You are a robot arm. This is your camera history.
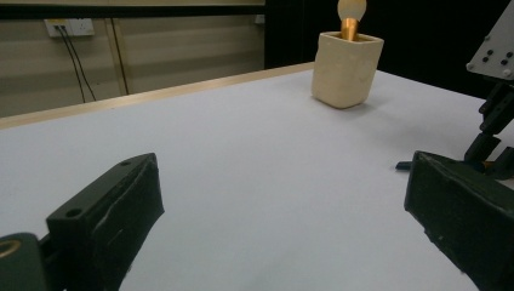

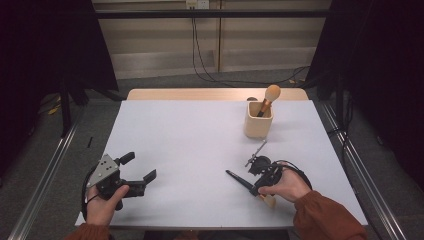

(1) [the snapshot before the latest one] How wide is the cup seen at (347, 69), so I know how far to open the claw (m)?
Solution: 0.098
